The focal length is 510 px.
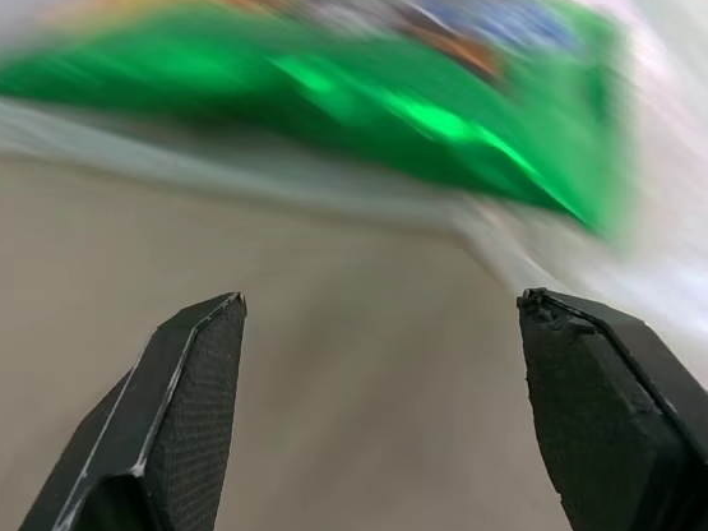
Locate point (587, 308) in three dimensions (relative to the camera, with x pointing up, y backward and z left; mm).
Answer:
(-7, -82, -37)

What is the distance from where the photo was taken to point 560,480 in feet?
0.259

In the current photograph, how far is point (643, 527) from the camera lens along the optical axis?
2.43 inches

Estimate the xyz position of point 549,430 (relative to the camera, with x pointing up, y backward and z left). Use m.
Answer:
(-0.027, -0.084, -0.032)

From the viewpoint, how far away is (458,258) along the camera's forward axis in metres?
0.127

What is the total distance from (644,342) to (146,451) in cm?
6.7

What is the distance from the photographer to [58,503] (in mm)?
54

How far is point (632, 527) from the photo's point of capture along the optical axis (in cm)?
6.3

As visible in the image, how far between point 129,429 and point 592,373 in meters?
0.062

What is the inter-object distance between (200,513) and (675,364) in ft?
0.222

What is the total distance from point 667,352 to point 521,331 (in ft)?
0.107

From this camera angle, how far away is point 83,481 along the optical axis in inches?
2.16

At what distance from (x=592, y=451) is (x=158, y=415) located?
5.8 centimetres

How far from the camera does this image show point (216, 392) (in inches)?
3.14

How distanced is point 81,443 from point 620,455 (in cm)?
6.7

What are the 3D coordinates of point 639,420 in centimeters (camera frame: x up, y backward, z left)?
(-1.9, -6.2, -3.5)

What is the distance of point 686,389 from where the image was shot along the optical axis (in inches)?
2.52

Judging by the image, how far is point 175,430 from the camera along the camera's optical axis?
0.207 ft
